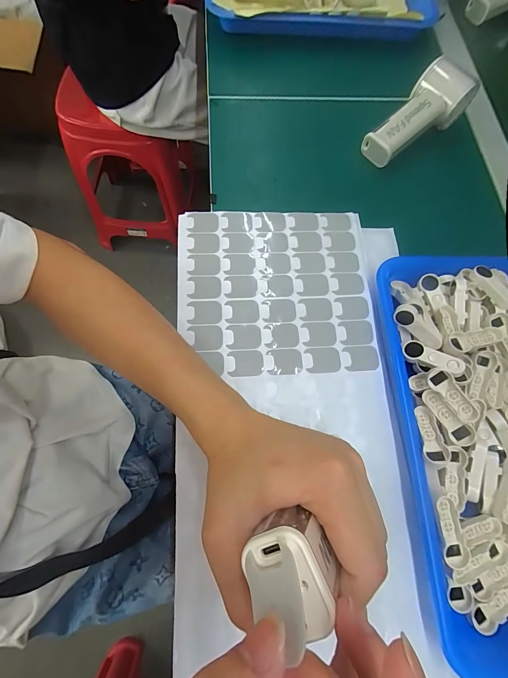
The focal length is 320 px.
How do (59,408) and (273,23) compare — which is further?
(273,23)

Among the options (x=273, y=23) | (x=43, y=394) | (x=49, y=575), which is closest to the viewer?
(x=49, y=575)

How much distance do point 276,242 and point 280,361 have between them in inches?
5.20

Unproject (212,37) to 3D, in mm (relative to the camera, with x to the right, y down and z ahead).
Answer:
(-59, -432, 458)

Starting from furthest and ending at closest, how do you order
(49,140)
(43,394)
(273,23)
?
1. (49,140)
2. (273,23)
3. (43,394)

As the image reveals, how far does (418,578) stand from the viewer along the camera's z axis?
0.249 m

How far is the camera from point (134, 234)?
1.067 meters

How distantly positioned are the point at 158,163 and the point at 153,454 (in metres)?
0.753

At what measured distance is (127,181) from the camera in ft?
4.351

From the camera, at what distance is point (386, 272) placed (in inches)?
12.59

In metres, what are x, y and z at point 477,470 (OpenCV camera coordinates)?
(0.182, 0.108, 0.261)

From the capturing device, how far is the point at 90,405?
0.405 metres

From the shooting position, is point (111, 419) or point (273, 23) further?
point (273, 23)

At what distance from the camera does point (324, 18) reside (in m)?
0.433

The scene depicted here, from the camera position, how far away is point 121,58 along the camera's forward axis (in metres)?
0.748

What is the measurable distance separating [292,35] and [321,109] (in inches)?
5.56

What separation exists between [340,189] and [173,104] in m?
0.480

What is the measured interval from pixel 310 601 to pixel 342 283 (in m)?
0.273

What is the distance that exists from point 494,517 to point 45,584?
0.427m

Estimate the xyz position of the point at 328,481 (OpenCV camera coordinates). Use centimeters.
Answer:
(3.5, 6.6, 14.8)

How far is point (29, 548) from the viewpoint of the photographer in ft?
1.064

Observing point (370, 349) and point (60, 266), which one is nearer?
point (60, 266)

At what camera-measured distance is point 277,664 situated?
10.0 centimetres
